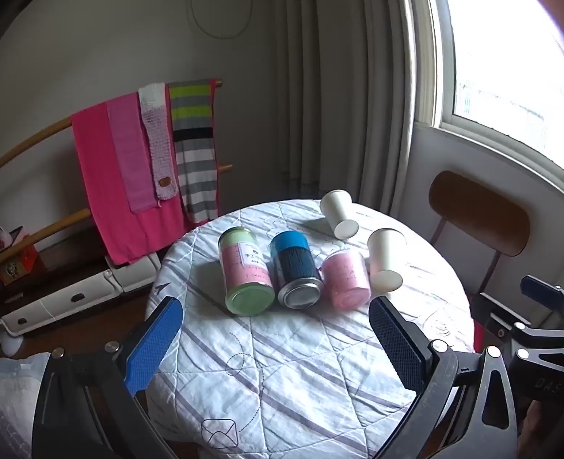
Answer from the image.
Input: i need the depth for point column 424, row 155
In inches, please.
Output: Roughly 29.8in.
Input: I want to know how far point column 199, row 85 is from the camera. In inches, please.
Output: It's 34.2in away.
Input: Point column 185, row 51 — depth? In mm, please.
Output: It's about 922mm away.
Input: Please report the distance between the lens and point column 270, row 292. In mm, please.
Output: That's 281mm.
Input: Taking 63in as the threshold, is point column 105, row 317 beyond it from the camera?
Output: No.
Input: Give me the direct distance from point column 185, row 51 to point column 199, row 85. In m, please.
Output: I get 0.400m.
